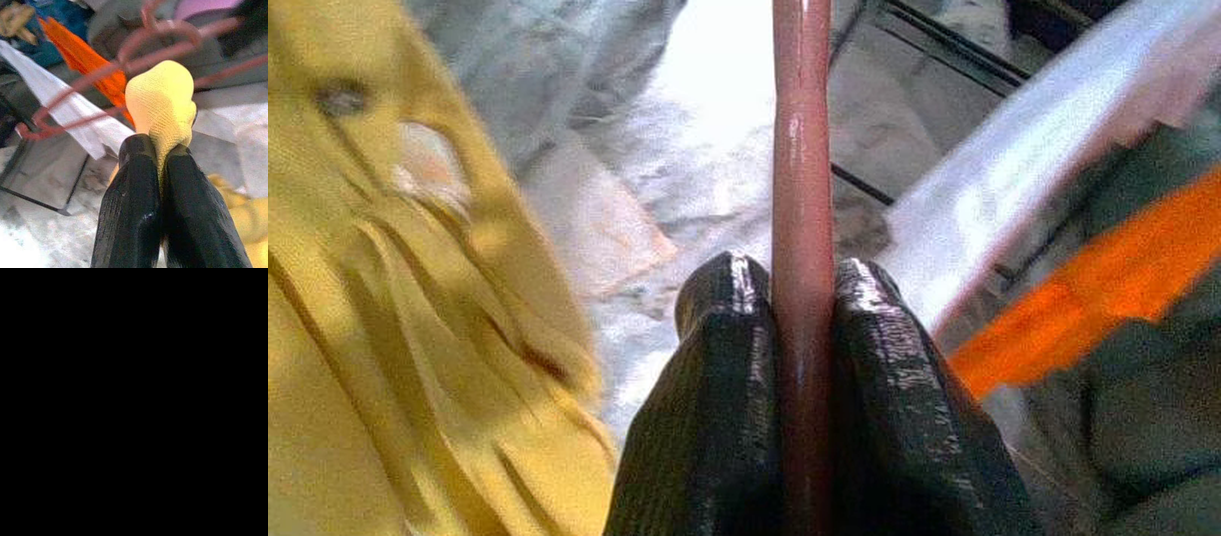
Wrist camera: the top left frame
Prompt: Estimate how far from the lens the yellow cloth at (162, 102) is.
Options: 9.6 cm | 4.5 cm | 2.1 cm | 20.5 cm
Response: 9.6 cm

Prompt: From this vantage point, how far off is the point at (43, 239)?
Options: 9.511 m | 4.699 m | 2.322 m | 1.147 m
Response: 1.147 m

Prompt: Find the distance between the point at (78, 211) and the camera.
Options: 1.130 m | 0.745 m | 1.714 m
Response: 1.130 m

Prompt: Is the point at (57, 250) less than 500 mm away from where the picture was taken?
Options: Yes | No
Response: No

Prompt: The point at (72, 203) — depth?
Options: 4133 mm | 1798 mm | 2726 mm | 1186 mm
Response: 1186 mm

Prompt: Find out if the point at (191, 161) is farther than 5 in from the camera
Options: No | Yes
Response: No

